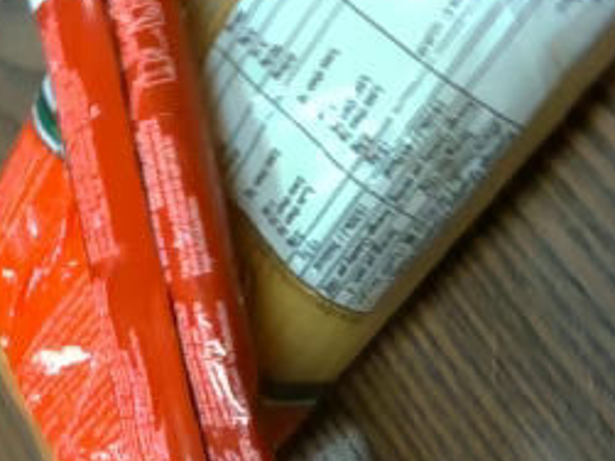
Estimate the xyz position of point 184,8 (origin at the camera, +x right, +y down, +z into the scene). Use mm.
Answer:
(-18, -33, 119)

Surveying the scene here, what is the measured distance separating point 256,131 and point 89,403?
0.180 feet

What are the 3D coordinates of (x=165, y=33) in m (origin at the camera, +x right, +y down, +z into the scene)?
(-0.020, -0.027, 0.111)

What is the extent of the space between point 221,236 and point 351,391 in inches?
1.70

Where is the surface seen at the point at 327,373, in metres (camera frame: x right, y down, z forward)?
(0.003, 0.022, 0.121)

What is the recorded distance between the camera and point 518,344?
119mm

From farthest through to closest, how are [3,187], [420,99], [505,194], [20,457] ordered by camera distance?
[20,457] → [3,187] → [505,194] → [420,99]

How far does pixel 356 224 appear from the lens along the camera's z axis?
0.11 meters

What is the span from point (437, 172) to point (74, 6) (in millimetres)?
59

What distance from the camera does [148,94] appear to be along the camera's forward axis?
109mm

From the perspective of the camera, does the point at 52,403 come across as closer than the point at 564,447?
No

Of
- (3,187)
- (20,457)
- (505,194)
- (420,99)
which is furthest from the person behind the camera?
(20,457)

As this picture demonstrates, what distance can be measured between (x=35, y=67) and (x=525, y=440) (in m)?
0.14

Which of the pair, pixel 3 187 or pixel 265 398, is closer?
pixel 265 398

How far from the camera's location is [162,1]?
0.11 metres

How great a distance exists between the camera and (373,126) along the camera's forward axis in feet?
0.34

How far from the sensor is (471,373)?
0.12 m

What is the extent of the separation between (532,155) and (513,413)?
0.04m

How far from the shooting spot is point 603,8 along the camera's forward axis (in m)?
0.10

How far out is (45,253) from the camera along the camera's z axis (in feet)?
0.46

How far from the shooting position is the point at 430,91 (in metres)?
0.10
